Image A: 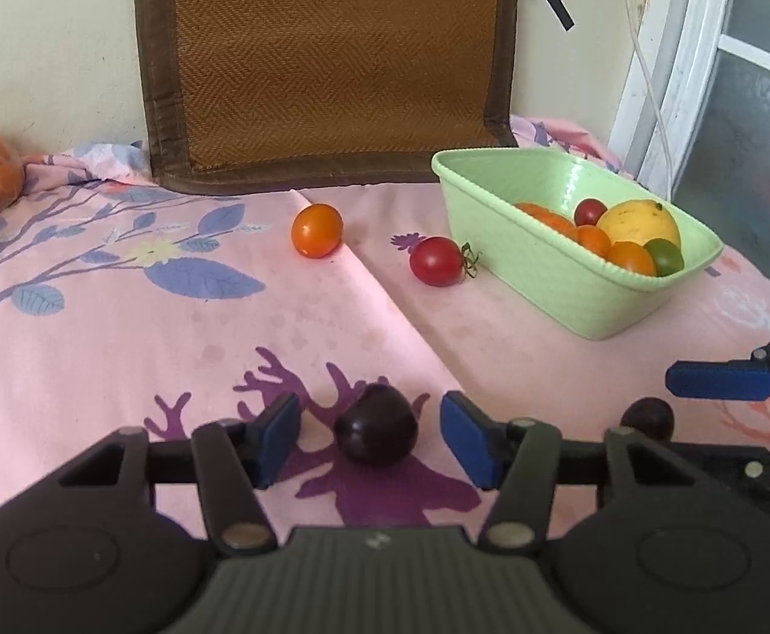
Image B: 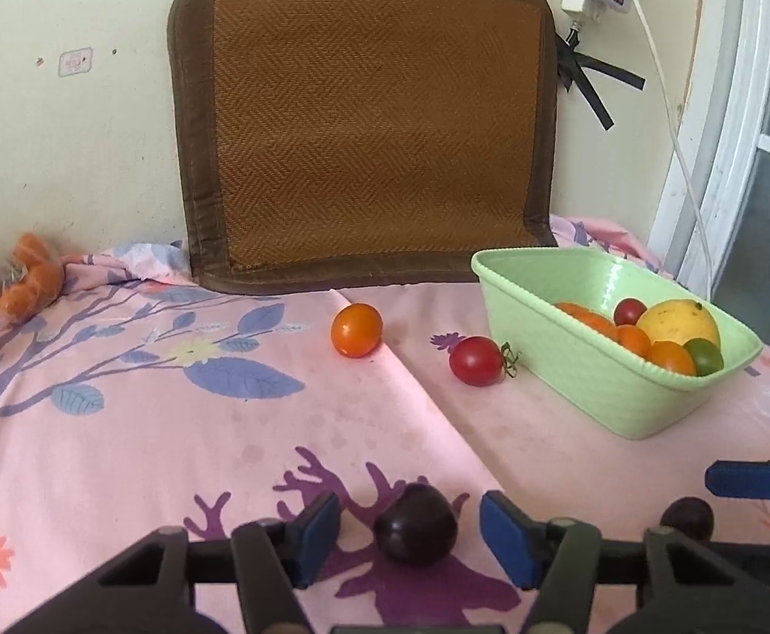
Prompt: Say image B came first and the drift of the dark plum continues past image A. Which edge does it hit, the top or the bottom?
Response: The top.

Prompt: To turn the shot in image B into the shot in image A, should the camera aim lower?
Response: Yes.

